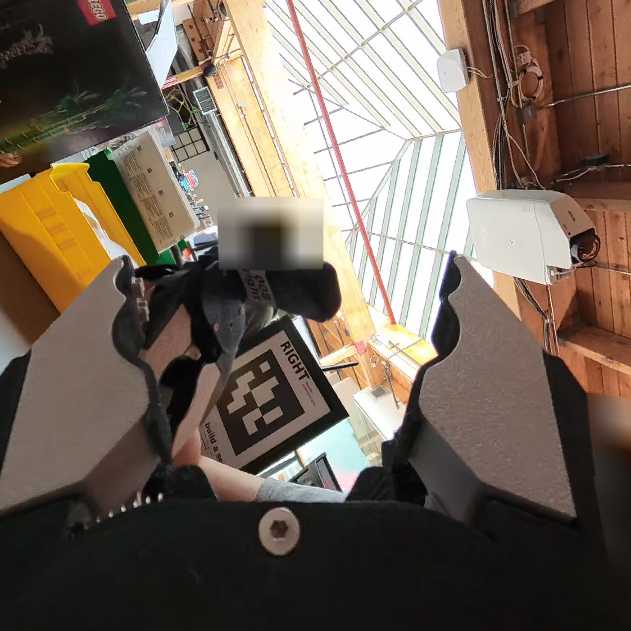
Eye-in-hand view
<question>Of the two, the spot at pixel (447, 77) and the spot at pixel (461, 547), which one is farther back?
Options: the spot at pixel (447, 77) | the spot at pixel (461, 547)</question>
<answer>the spot at pixel (447, 77)</answer>
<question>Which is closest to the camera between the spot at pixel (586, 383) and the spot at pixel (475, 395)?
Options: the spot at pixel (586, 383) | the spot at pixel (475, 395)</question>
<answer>the spot at pixel (475, 395)</answer>
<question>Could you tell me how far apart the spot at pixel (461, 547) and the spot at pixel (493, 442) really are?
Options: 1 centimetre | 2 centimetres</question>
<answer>2 centimetres</answer>
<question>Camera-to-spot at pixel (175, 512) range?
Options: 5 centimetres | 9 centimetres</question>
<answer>5 centimetres</answer>
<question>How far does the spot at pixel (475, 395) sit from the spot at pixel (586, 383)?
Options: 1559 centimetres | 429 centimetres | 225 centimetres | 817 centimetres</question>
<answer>429 centimetres</answer>
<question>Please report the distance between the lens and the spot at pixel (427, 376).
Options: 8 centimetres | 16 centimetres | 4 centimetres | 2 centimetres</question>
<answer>8 centimetres</answer>
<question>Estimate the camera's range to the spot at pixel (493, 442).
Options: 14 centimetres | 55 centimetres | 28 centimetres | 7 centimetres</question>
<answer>7 centimetres</answer>
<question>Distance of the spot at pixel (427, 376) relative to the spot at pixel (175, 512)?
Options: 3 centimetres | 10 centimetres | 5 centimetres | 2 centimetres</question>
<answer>5 centimetres</answer>
